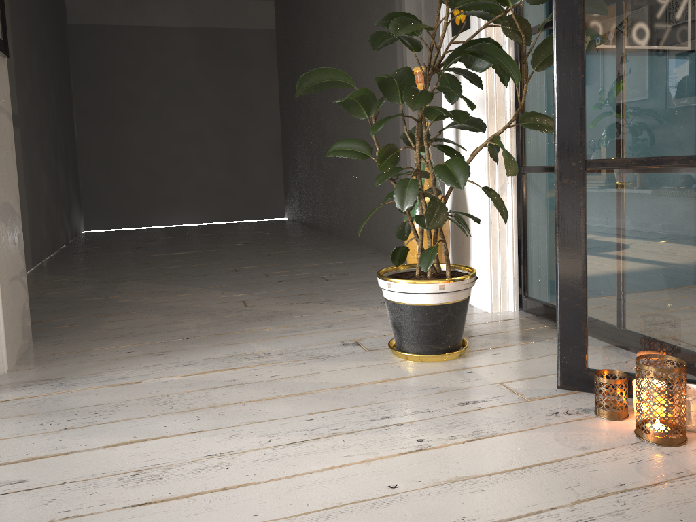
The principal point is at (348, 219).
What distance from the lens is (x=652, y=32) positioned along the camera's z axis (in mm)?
1562

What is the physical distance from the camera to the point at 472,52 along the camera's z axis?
208 centimetres

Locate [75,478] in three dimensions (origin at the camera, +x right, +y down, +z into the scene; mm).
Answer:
(-622, 592, 1375)

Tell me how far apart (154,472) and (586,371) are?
1.18 meters

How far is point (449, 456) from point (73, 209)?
6.58 metres

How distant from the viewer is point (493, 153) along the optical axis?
2.15 m

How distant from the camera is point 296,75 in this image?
726cm

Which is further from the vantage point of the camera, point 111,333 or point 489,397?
point 111,333

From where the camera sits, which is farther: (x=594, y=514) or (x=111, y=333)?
(x=111, y=333)

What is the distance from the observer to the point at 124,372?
2092 mm

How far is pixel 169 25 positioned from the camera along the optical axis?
791 cm

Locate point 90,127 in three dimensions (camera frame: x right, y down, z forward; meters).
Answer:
(-3.30, -1.19, 7.71)

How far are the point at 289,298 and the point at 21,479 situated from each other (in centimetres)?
187

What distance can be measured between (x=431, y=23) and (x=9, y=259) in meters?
2.86

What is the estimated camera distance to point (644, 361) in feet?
5.41

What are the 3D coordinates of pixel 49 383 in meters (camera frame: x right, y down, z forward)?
(-1.00, 0.55, 2.02)

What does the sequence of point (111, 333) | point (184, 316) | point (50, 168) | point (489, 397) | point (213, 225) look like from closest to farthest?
1. point (489, 397)
2. point (111, 333)
3. point (184, 316)
4. point (50, 168)
5. point (213, 225)

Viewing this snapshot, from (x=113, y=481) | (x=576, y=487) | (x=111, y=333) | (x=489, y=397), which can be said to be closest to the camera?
(x=576, y=487)

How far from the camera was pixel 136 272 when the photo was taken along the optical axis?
428 centimetres

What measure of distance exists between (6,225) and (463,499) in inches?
75.8

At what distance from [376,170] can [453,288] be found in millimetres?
2816

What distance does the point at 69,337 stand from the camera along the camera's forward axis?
2.60m

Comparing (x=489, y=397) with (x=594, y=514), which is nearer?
(x=594, y=514)
